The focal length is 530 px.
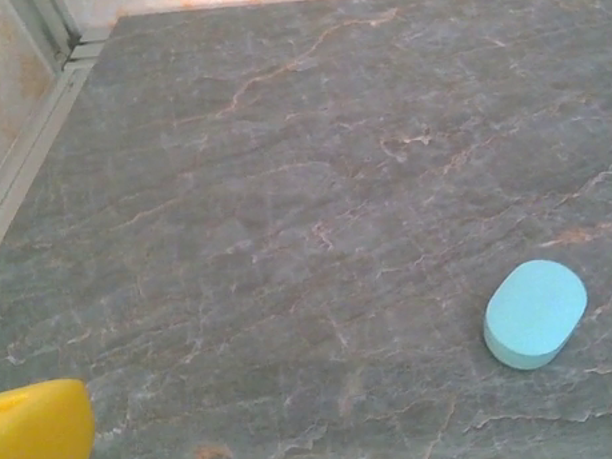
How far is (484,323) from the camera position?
26.5 cm

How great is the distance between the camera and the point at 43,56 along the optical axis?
56.4 centimetres

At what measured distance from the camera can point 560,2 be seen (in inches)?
18.08

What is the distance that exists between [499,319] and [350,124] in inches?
7.79

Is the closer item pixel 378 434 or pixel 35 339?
pixel 378 434

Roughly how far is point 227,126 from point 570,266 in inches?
10.59

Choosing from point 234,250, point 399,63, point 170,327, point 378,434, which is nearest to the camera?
point 378,434

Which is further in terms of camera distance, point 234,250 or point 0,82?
point 0,82

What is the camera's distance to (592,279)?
0.289 m

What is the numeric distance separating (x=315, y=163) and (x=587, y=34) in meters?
0.269

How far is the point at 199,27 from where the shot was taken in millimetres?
517

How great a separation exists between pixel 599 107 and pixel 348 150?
0.190 metres

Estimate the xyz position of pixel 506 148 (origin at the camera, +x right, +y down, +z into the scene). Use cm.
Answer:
(14.1, -5.7, 35.9)

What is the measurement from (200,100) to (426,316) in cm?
26.8

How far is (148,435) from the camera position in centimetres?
27.9

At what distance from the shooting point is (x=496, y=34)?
0.442 meters

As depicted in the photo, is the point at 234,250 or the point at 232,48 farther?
the point at 232,48

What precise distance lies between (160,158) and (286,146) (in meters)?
0.097

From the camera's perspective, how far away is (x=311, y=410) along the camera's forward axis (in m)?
0.272

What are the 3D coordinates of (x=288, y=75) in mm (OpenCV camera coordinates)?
(-15, -133, 447)

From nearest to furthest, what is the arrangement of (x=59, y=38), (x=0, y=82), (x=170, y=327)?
(x=170, y=327) → (x=0, y=82) → (x=59, y=38)

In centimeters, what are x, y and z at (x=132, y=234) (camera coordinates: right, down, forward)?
(-11.7, 0.3, 36.4)

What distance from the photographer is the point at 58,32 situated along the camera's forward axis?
22.01 inches
